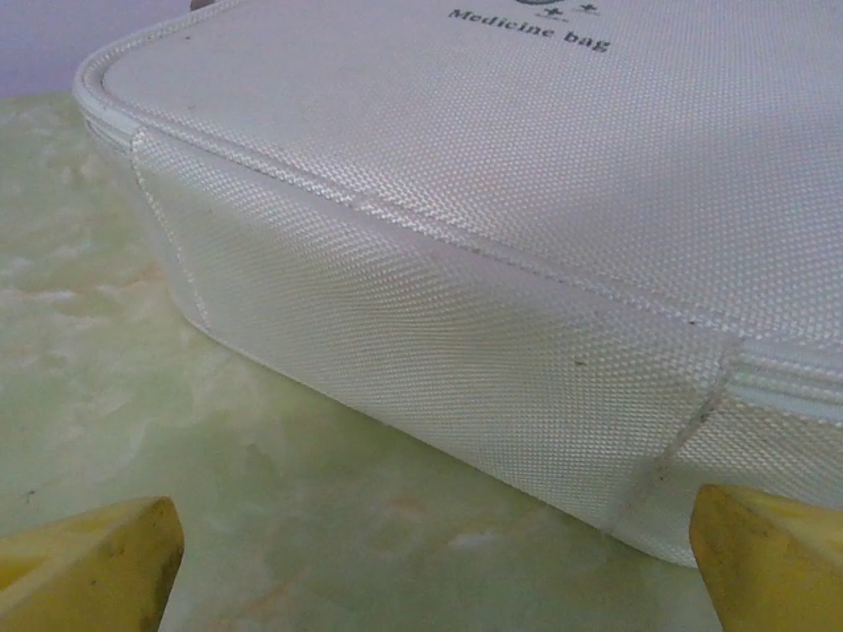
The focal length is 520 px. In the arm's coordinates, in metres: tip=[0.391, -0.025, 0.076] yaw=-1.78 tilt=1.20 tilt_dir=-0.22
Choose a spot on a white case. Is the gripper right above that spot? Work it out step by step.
White case: at (461, 198)
Where the gripper would land: (435, 615)
Gap right in the image ≈ 0.008 m
Gap up in the image ≈ 0.059 m
Image right, in the arm's axes = (cos(yaw), sin(yaw)) = (cos(-1.78), sin(-1.78)) = (-0.208, -0.978)
Image up, in the arm's axes = (-sin(yaw), cos(yaw)) = (0.978, -0.208)
Move = gap right × image right + gap up × image up = 0.008 × (-0.208, -0.978) + 0.059 × (0.978, -0.208) = (0.056, -0.020) m
New position = tip + move = (0.391, -0.025) + (0.056, -0.020) = (0.447, -0.045) m
Distance to move = √(0.056² + (-0.020)²) = 0.059 m
Lined up (within 0.02 m)? 0.059 ≥ 0.02, so no
